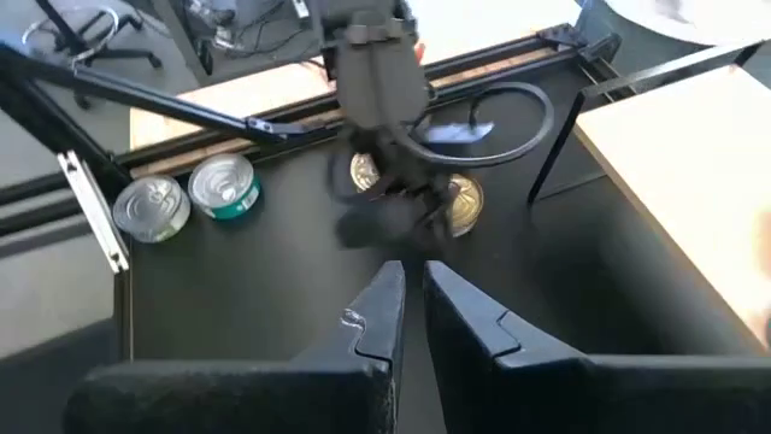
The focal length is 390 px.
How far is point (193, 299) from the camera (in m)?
0.47
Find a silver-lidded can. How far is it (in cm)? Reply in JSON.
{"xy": [151, 209], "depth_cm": 49.9}
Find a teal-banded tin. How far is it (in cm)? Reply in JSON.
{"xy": [223, 186], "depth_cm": 51.0}
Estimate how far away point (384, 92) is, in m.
0.27
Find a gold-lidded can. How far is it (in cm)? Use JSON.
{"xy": [472, 192], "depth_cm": 45.5}
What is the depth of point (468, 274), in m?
0.47
